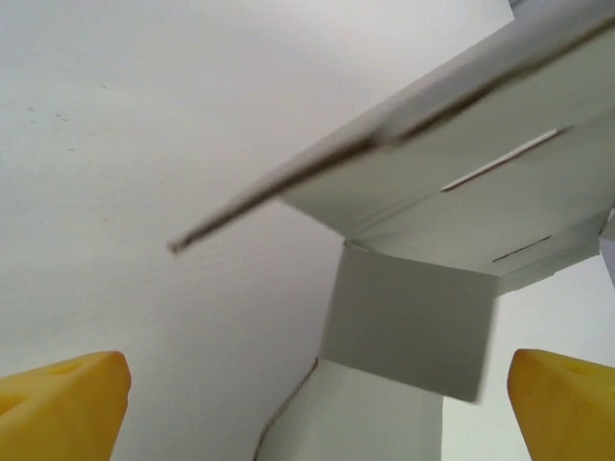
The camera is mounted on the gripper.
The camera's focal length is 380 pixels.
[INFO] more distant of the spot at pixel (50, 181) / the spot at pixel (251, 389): spot at pixel (251, 389)
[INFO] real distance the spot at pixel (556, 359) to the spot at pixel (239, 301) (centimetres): 14.8
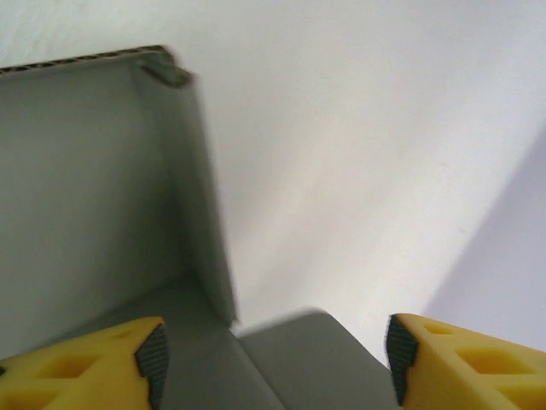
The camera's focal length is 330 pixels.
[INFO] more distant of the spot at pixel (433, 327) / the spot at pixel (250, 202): spot at pixel (250, 202)
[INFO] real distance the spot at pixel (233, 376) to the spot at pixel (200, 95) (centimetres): 10.6
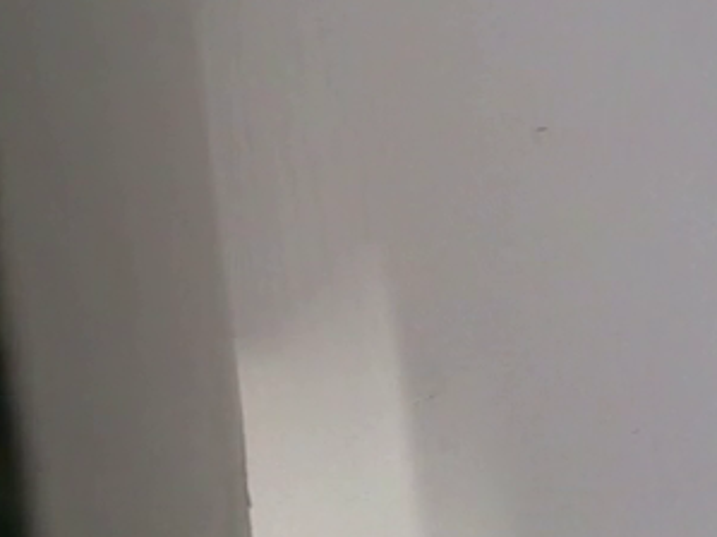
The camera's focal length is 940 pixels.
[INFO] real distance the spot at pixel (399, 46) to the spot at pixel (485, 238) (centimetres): 4.8
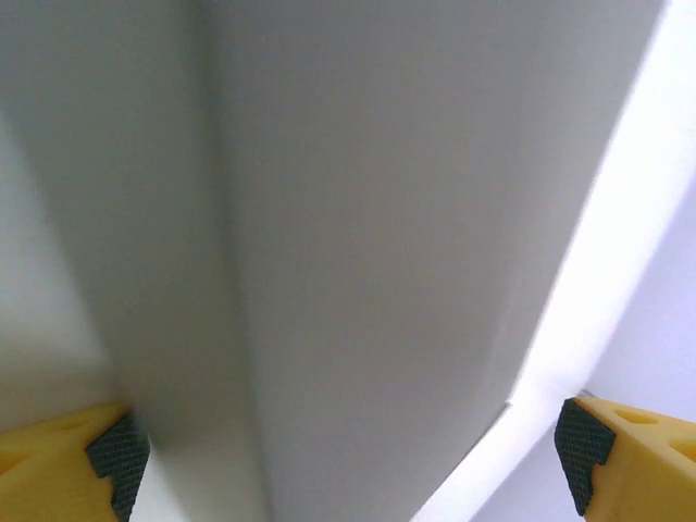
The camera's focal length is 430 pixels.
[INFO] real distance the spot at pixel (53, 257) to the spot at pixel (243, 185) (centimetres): 3.6
